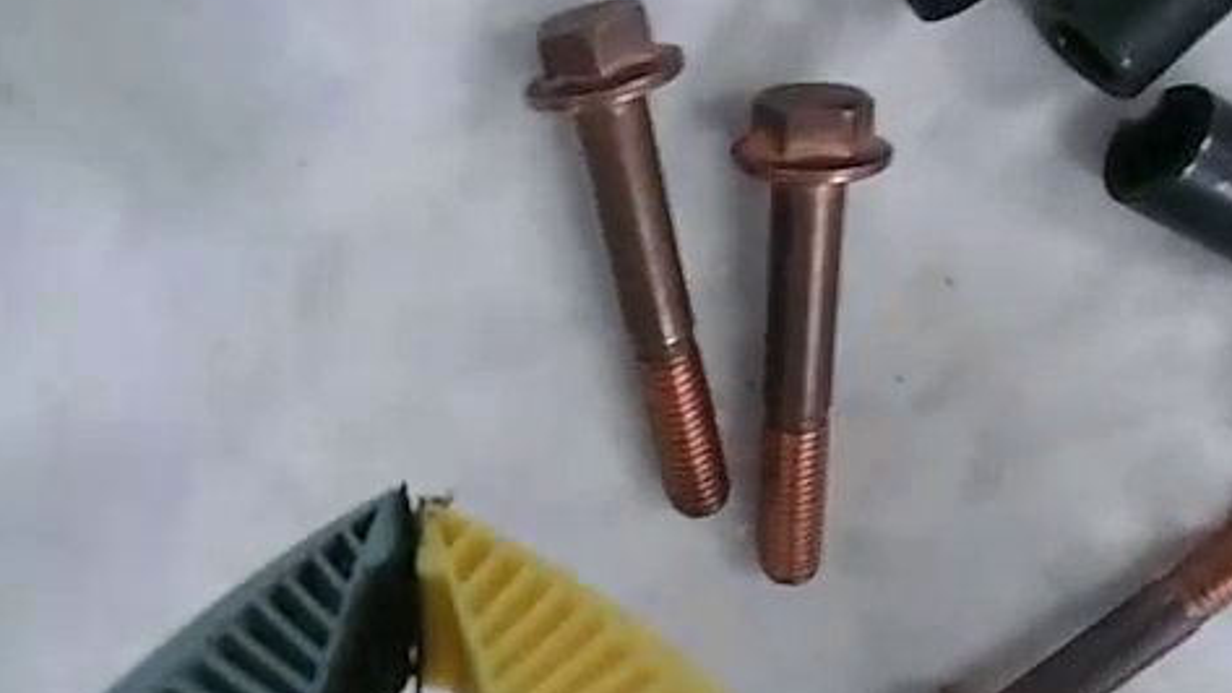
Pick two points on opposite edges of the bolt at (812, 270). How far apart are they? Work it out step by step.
Physical size ≈ 7.5 cm
Endpoints: (812, 84), (812, 574)
Size in pixels = 574 − 84 = 490 px
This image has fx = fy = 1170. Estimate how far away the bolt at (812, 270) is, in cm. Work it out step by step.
Depth = focal length × physical size ÷ size in pixels = 1170 × 7.5 ÷ 490 = 17.9 cm
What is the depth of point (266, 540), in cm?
18.0
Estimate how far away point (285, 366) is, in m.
0.172
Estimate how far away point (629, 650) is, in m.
0.102
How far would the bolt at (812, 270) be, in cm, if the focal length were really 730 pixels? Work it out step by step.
Depth = focal length × physical size ÷ size in pixels = 730 × 7.5 ÷ 490 = 11.2 cm
